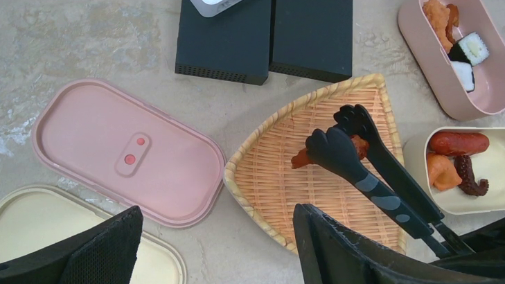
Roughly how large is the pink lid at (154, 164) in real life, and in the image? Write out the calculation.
True size: about 18.7 cm
Opposite edges: (44, 109), (216, 195)
Size in the image = sqrt((216 - 44)^2 + (195 - 109)^2) = 192 px
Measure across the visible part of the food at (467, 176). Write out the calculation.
True size: about 5.8 cm
Opposite edges: (454, 159), (482, 195)
Size in the image = sqrt((482 - 454)^2 + (195 - 159)^2) = 46 px
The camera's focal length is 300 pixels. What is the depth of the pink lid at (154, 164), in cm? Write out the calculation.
Distance = focal length * true size / size in the image = 300 * 18.7 / 192 = 29.2 cm
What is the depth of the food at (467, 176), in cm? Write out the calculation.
Distance = focal length * true size / size in the image = 300 * 5.8 / 46 = 37.8 cm
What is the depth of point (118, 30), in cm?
31.9
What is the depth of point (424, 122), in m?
0.393
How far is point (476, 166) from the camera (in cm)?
39.6
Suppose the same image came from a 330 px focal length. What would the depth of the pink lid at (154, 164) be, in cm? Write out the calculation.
Distance = focal length * true size / size in the image = 330 * 18.7 / 192 = 32.1 cm
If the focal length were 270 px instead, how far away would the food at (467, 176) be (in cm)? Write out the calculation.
Distance = focal length * true size / size in the image = 270 * 5.8 / 46 = 34.0 cm
